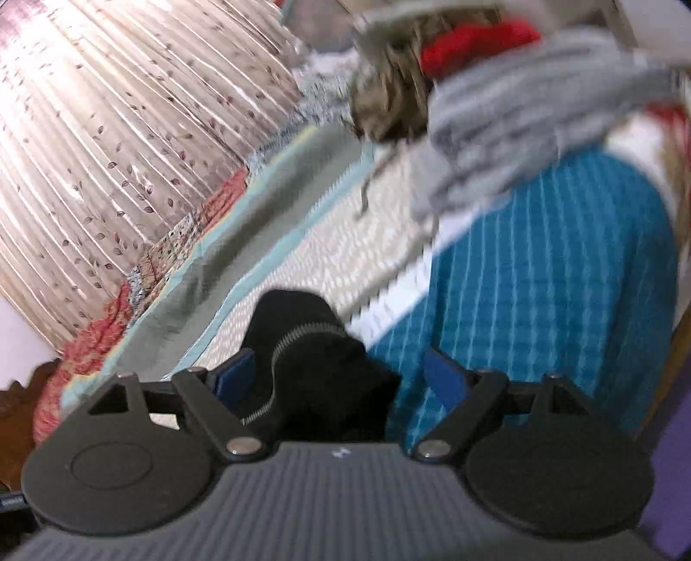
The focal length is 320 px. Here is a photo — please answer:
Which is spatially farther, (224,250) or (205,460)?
(224,250)

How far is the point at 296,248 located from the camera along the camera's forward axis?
0.444 m

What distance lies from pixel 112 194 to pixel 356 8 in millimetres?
1247

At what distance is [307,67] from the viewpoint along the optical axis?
3.817 ft

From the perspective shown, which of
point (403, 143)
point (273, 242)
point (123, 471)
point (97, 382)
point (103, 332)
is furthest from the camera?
point (103, 332)

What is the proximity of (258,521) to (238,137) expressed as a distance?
1.454 meters

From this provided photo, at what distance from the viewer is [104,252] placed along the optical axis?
119.5cm

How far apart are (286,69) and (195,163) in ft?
1.914

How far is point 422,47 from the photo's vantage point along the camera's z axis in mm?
313

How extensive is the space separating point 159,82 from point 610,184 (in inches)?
60.93

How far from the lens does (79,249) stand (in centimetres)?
114.1

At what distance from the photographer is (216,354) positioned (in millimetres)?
411

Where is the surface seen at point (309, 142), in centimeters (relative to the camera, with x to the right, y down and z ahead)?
(-7.2, -28.9, 64.5)

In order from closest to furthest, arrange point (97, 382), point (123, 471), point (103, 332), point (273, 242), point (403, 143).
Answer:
point (123, 471), point (403, 143), point (273, 242), point (97, 382), point (103, 332)

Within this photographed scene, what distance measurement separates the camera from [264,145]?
1057 millimetres

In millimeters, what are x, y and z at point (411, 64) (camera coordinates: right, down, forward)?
(91, -283, 351)

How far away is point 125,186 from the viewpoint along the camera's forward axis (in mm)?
1144

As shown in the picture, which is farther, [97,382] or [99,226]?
[99,226]

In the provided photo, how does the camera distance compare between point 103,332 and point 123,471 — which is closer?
point 123,471

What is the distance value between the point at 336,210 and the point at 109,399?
0.385 meters

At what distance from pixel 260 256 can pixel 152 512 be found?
53.4 cm

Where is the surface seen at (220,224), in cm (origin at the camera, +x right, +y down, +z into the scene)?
(-27.8, -11.9, 68.3)

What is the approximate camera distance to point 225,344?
0.407 meters
